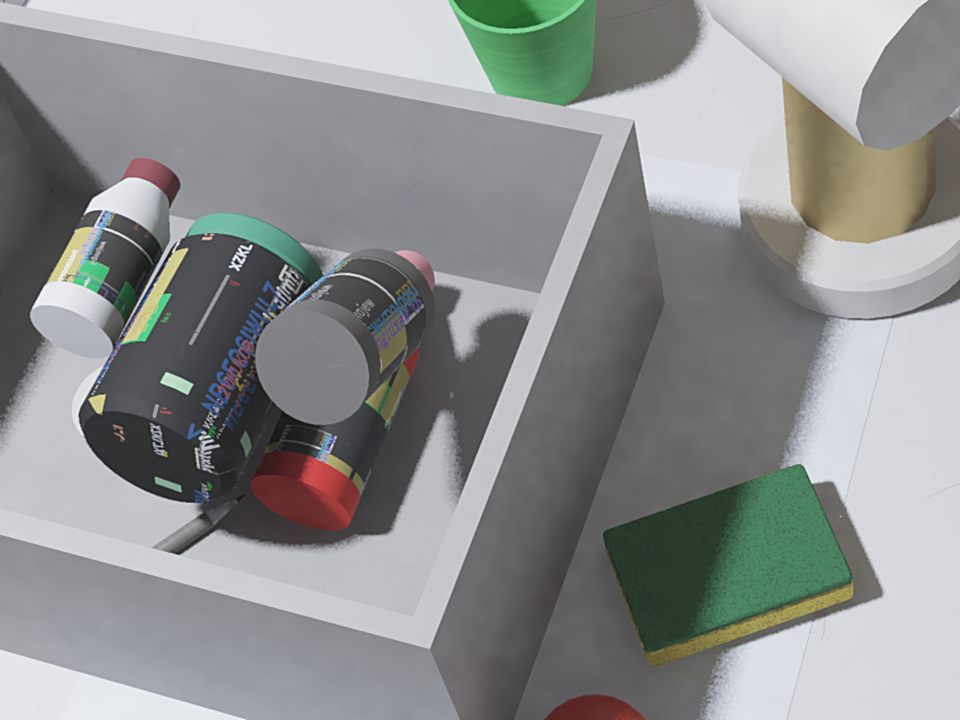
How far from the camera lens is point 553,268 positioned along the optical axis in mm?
1109

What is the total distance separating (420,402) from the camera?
1.279 metres

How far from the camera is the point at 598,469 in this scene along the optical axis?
1229 millimetres

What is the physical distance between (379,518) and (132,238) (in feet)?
0.663

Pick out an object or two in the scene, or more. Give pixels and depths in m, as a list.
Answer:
- bottle [347,334]: 1.105 m

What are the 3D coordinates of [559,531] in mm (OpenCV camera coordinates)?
(41, 88, 1180)

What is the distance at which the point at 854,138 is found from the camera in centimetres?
117.1

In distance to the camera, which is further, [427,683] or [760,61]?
[760,61]

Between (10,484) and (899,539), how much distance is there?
1.623 ft

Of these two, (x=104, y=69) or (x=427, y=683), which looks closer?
(x=427, y=683)

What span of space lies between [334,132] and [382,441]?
0.554ft

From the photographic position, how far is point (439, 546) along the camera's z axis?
122.9cm

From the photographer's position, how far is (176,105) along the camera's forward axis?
1264 mm

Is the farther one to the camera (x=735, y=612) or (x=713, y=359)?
(x=713, y=359)

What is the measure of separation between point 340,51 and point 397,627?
514 mm

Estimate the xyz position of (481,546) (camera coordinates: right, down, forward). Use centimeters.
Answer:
(0.1, 8.6, 105.5)

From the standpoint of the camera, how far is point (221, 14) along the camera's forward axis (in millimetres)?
1459

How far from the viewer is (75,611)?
1.140 metres
